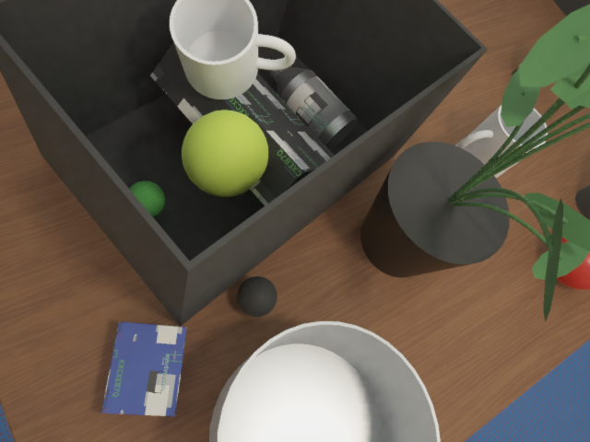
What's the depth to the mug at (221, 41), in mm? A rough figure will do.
About 474 mm.
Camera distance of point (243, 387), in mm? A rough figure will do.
About 493 mm.
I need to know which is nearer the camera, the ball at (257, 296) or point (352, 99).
The ball at (257, 296).
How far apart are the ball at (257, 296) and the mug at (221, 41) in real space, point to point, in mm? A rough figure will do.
About 271 mm.
